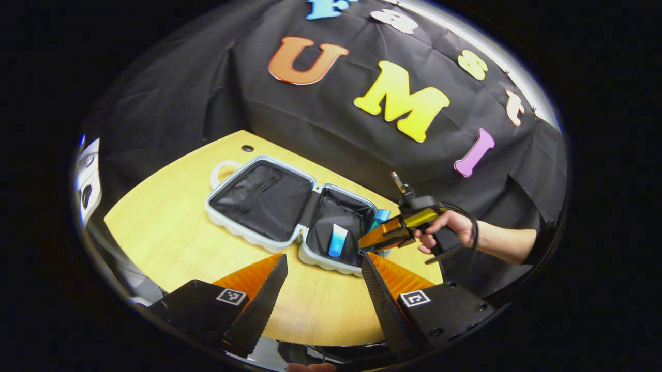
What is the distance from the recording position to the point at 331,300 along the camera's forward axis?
293 millimetres

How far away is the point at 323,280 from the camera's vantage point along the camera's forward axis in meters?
0.33

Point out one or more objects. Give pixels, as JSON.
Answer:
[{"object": "wooden table", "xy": [171, 227]}]

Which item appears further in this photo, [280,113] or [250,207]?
[280,113]

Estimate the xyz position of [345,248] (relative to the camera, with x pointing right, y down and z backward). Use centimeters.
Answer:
(4.0, 18.9, -41.7)

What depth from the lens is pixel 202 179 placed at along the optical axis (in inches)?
14.89

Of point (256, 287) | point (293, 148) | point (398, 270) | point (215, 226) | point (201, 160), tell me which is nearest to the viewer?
point (256, 287)

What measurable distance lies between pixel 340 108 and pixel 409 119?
0.957 ft

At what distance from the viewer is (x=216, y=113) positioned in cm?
60.4

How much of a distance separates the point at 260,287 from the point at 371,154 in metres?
0.69

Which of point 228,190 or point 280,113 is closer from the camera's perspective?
point 228,190

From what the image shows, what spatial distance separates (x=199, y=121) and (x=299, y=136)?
1.856 feet

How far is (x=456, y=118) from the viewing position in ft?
1.72

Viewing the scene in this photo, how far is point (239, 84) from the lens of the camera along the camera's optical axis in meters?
0.53

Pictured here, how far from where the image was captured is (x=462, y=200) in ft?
2.51

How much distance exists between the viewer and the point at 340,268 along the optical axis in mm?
334

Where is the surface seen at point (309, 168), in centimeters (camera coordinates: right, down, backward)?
(-9.2, -9.7, -70.4)

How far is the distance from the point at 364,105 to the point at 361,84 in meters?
0.10
